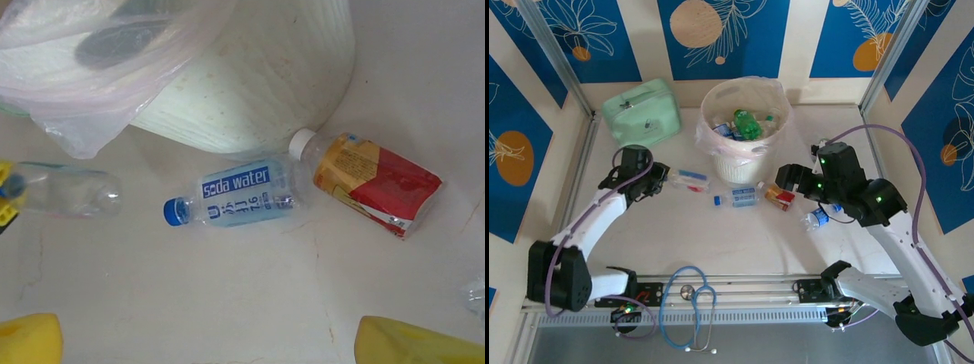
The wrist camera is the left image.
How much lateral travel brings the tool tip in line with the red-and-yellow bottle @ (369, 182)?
Right 13.1cm
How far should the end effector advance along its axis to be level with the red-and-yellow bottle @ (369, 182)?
19.8cm
